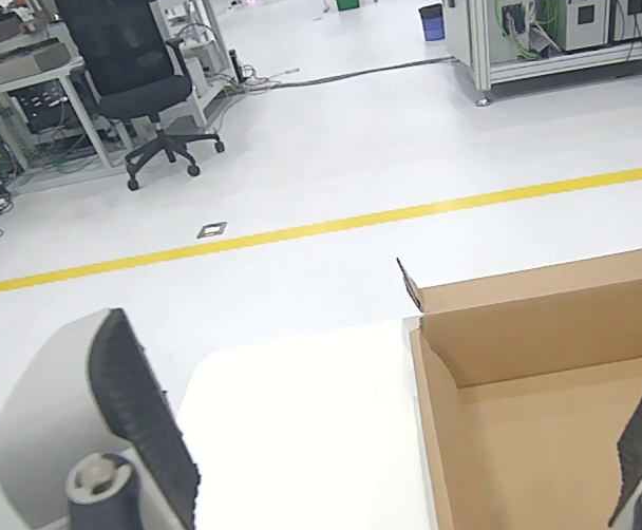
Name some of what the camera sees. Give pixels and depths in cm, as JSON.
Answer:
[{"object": "cardboard box", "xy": [625, 325], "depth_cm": 35.7}]

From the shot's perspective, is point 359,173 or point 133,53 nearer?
point 359,173

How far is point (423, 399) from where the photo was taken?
299mm

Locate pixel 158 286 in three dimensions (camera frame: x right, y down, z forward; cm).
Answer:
(-64.1, 9.0, 210.3)

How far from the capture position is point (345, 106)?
343.4cm

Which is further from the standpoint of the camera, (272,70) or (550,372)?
(272,70)

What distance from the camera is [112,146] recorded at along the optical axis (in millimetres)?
3702

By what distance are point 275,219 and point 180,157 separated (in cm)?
130.7

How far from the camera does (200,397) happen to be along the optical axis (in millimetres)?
461

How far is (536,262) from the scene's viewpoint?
64.56 inches

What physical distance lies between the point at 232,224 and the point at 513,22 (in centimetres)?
191.8

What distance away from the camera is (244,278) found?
199.5 cm

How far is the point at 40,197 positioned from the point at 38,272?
1080 mm

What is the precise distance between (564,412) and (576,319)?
0.236 feet

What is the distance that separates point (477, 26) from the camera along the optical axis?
9.127 ft

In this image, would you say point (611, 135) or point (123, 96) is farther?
point (123, 96)

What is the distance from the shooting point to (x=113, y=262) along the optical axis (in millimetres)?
2403

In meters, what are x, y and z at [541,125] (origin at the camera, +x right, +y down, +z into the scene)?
(1.096, -0.704, 2.500)
